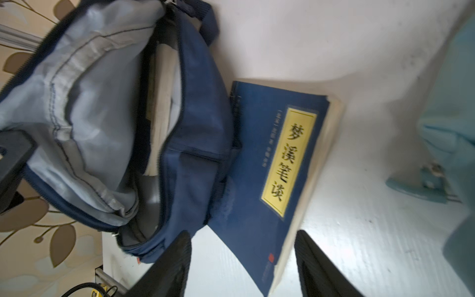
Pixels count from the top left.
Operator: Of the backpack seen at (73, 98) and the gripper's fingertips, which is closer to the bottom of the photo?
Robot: The gripper's fingertips are closer to the bottom edge than the backpack seen at (73, 98).
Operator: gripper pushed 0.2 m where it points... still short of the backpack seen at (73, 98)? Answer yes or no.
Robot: No.
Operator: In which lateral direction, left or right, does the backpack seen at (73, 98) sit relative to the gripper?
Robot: I'd say left.
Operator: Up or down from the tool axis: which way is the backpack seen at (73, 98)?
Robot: The gripper should go up.
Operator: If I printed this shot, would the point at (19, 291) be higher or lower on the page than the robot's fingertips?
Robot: In the shot, the point at (19, 291) appears lower than the robot's fingertips.
